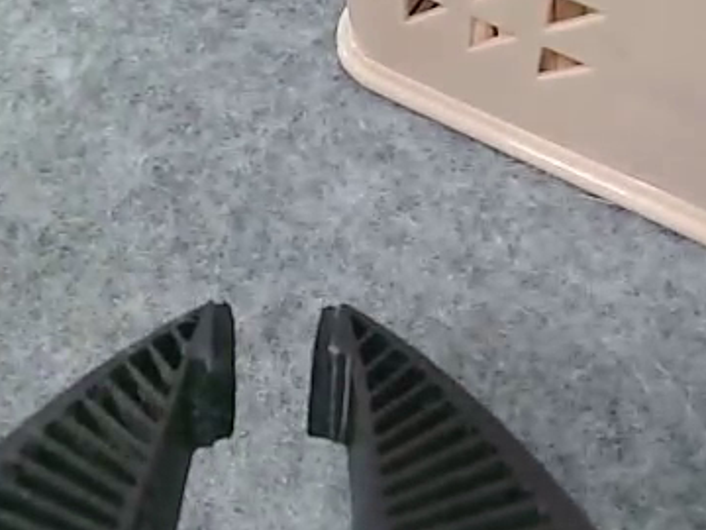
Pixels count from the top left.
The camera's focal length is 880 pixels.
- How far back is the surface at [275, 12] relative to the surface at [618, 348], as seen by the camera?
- Roughly 44 millimetres.
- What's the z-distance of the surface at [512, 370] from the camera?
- Roughly 185 millimetres.
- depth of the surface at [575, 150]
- Roughly 196 millimetres.
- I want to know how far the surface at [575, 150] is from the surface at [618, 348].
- Roughly 43 millimetres.
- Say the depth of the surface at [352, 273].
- Roughly 197 millimetres.
